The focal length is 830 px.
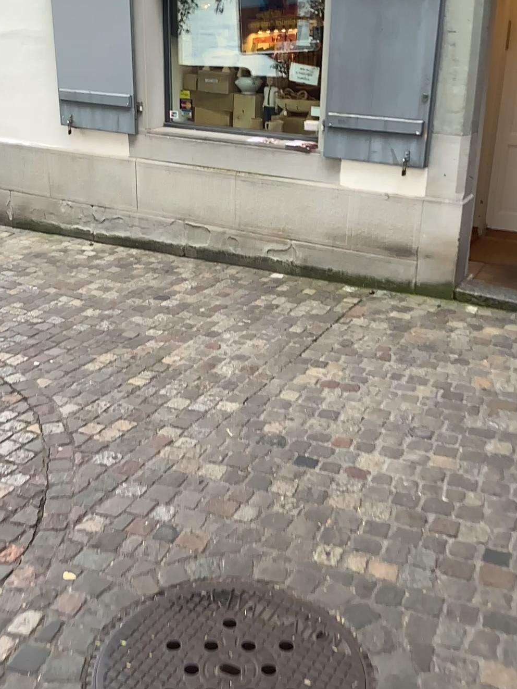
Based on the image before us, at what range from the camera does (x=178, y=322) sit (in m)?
4.56

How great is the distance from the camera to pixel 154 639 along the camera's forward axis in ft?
7.49

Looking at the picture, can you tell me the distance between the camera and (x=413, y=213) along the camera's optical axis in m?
4.99

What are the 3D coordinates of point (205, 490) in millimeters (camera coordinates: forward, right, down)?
(2989, -188, 517)

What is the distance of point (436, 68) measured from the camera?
14.9ft

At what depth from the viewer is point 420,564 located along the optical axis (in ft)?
8.52

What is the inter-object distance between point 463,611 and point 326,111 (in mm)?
3310

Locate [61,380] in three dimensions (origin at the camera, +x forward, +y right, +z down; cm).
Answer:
(390, -93, 17)

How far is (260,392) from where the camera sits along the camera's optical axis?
12.3ft

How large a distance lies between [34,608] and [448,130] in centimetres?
346

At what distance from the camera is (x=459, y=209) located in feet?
16.0

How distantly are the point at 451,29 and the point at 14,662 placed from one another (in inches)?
150

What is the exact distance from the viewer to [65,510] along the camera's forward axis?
9.40 ft

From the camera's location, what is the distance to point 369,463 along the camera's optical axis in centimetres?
316

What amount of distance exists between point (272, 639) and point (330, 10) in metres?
3.63

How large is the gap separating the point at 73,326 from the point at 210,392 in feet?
3.82

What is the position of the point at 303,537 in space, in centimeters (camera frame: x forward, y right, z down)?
(273, 14, 62)
